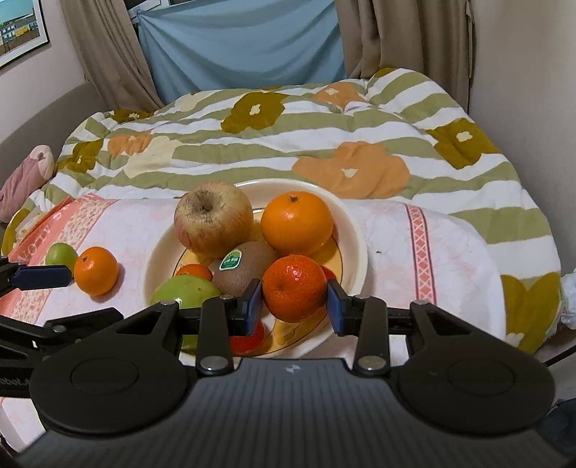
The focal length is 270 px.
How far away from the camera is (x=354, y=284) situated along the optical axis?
7.11 inches

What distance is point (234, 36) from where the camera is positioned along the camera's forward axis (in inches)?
45.91

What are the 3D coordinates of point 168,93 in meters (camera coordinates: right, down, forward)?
(-0.775, -0.821, 1.421)

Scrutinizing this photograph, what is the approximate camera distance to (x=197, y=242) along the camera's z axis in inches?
8.47

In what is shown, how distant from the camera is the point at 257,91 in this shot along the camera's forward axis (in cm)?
95.9

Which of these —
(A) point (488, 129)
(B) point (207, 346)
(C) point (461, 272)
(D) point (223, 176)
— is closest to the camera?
(B) point (207, 346)

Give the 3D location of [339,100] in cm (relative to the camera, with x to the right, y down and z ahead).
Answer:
(17.8, -45.5, 91.5)

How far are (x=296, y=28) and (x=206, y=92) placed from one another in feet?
1.87

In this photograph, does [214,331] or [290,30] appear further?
[290,30]

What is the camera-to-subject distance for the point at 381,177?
0.58 m

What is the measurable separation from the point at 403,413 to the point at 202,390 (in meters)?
0.04

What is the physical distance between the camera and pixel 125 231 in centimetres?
32.2

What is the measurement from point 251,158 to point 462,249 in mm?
624

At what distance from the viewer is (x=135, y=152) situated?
0.92 m

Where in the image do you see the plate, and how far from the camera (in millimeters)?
[355,245], 211 millimeters

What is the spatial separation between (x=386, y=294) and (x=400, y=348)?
0.181 feet

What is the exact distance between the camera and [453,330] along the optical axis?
0.07 m

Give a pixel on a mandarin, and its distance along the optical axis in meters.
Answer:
(295,288), 0.123 meters

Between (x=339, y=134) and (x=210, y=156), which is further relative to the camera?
(x=210, y=156)
